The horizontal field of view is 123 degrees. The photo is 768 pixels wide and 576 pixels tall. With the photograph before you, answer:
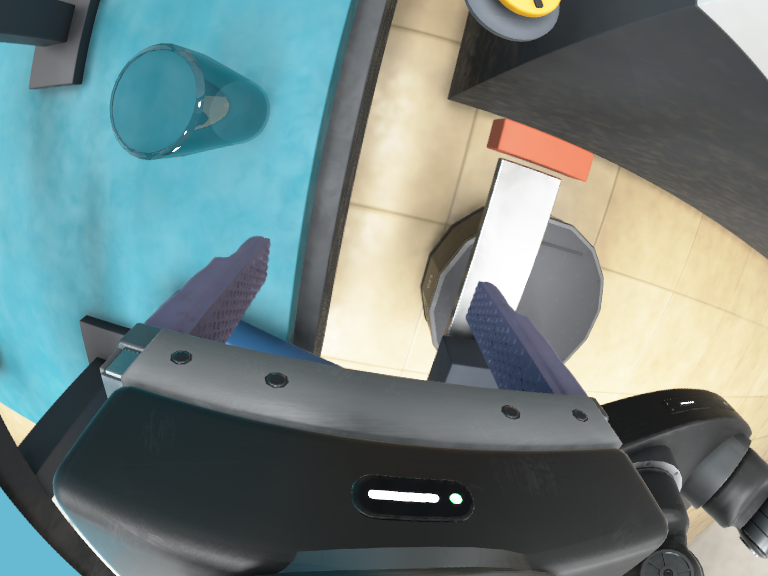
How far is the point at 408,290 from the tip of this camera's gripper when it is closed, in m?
1.073

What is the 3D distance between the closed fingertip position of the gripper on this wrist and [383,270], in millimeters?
1037

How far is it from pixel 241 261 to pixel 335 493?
0.379 feet

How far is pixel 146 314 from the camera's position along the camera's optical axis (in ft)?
1.310

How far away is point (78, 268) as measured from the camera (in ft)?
1.207

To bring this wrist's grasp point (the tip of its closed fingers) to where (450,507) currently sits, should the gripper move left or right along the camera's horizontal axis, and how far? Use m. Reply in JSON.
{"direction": "right", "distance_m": 0.016}

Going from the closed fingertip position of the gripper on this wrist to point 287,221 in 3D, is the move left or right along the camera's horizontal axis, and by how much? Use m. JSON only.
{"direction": "left", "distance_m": 0.095}

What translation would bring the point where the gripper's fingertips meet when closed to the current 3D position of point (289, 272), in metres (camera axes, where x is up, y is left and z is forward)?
(0.013, 0.098, 0.198)

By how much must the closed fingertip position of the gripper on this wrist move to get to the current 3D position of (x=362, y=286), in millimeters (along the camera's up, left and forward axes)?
(1, 69, 1057)

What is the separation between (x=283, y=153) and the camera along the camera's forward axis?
1.088 feet

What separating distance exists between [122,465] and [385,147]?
111.9cm

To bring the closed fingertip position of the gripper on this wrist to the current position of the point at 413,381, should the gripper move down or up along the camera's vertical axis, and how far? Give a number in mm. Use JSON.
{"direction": "down", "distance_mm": 25}

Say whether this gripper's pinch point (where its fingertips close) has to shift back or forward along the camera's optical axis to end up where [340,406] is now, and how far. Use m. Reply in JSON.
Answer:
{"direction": "back", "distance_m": 0.122}

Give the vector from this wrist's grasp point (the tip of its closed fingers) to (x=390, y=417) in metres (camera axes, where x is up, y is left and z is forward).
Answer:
(-0.029, -0.007, -0.121)

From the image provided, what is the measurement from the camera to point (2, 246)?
1.124 feet

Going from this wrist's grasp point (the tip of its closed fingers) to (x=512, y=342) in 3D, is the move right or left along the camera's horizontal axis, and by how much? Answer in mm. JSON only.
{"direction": "right", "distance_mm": 58}

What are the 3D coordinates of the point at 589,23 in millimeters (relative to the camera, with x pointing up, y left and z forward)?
(291, -226, 270)

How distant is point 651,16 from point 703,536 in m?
7.518

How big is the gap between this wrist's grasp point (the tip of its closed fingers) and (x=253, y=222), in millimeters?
228

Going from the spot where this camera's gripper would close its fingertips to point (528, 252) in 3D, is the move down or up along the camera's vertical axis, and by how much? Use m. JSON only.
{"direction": "up", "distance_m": 0.033}
